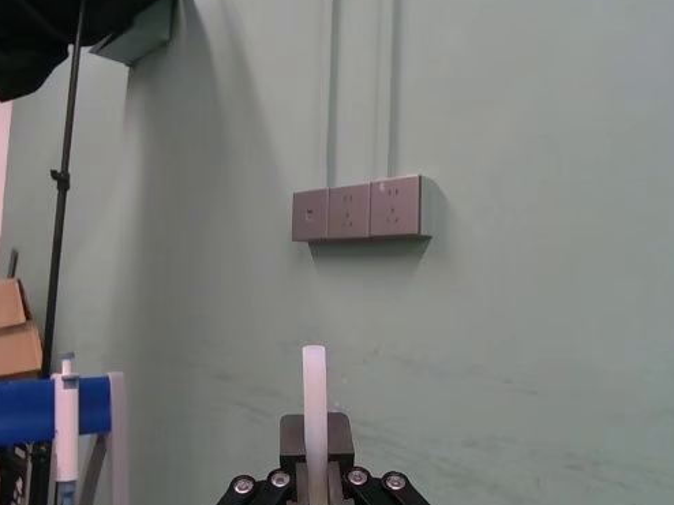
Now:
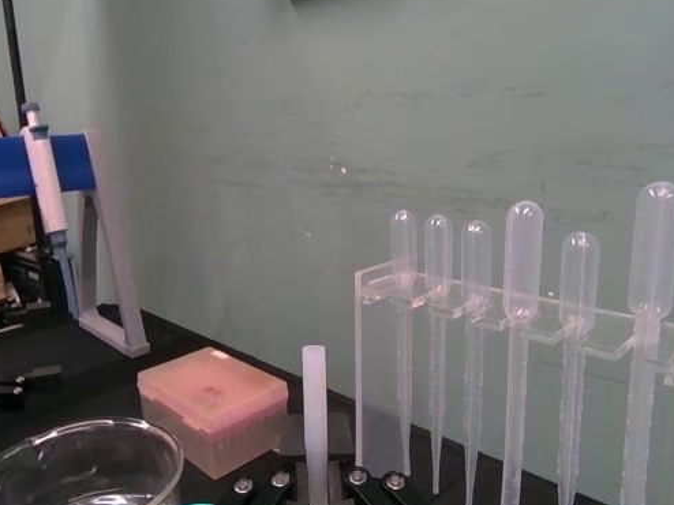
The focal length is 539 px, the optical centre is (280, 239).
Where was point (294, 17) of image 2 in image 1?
[313, 268]
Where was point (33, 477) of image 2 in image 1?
out of view
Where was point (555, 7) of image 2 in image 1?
[545, 320]
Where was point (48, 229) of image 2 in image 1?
[58, 477]
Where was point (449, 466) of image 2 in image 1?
out of view
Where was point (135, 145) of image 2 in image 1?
[149, 342]
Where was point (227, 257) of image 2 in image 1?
[222, 476]
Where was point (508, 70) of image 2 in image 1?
[504, 364]
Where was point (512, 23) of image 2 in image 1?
[507, 324]
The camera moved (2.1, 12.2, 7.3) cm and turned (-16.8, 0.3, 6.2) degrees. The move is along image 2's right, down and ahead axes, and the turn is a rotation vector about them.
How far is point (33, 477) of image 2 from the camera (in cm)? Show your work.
In image 1: out of view, so can't triangulate
Depth by eye ≈ 27.0 cm
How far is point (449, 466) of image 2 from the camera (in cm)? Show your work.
In image 1: out of view, so can't triangulate
Depth by eye ≈ 42.1 cm
